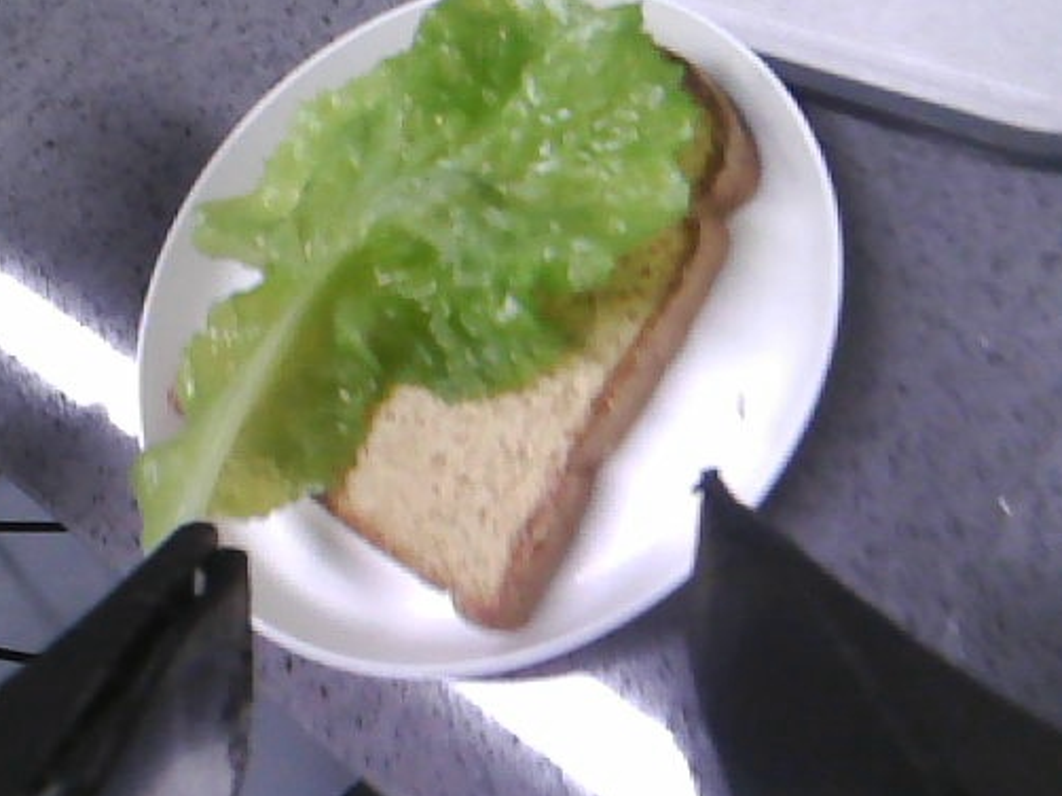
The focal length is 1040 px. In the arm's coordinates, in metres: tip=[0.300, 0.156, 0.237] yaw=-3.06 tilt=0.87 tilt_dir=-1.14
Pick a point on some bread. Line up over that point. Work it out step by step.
Bread: at (470, 490)
Going straight down, the gripper lands at: (691, 688)
Gap right in the image ~ -0.039 m
Gap up in the image ~ 0.041 m
Image right, in the arm's axes = (cos(yaw), sin(yaw)) = (cos(-3.06), sin(-3.06)) = (-0.997, -0.082)
Image up, in the arm's axes = (-sin(yaw), cos(yaw)) = (0.082, -0.997)
Move = gap right * image right + gap up * image up = -0.039 * (-0.997, -0.082) + 0.041 * (0.082, -0.997) = (0.042, -0.038) m
Target = tip + move = (0.300, 0.156) + (0.042, -0.038) = (0.342, 0.118) m
Length of the move = sqrt(0.042**2 + (-0.038)**2) = 0.057 m
Lined up before the move (within 0.02 m)? 0.057 >= 0.02, so no
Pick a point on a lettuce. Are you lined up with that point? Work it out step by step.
Lettuce: at (441, 202)
Going straight down, the gripper lands at: (691, 688)
Gap right in the image ~ -0.033 m
Gap up in the image ~ 0.099 m
Image right, in the arm's axes = (cos(yaw), sin(yaw)) = (cos(-3.06), sin(-3.06)) = (-0.997, -0.082)
Image up, in the arm's axes = (-sin(yaw), cos(yaw)) = (0.082, -0.997)
Move = gap right * image right + gap up * image up = -0.033 * (-0.997, -0.082) + 0.099 * (0.082, -0.997) = (0.041, -0.096) m
Target = tip + move = (0.300, 0.156) + (0.041, -0.096) = (0.341, 0.060) m
Length of the move = sqrt(0.041**2 + (-0.096)**2) = 0.104 m
Lined up (within 0.02 m)? 0.104 >= 0.02, so no
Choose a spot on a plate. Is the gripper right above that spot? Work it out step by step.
Plate: at (733, 403)
Going straight down, the gripper lands at: (691, 688)
Gap right in the image ~ 0.018 m
Gap up in the image ~ 0.058 m
Image right, in the arm's axes = (cos(yaw), sin(yaw)) = (cos(-3.06), sin(-3.06)) = (-0.997, -0.082)
Image up, in the arm's axes = (-sin(yaw), cos(yaw)) = (0.082, -0.997)
Move = gap right * image right + gap up * image up = 0.018 * (-0.997, -0.082) + 0.058 * (0.082, -0.997) = (-0.013, -0.059) m
Target = tip + move = (0.300, 0.156) + (-0.013, -0.059) = (0.287, 0.097) m
Length of the move = sqrt((-0.013)**2 + (-0.059)**2) = 0.060 m
Lined up (within 0.02 m)? 0.060 >= 0.02, so no
